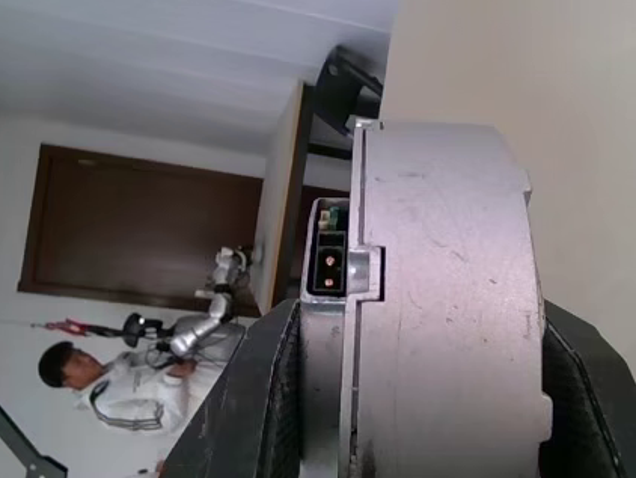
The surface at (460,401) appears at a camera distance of 7 centimeters.
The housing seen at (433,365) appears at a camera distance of 7 centimeters.
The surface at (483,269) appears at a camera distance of 8 centimeters.
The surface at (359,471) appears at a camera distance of 7 centimeters.
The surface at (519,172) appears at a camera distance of 9 centimeters.
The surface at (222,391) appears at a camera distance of 8 centimeters.
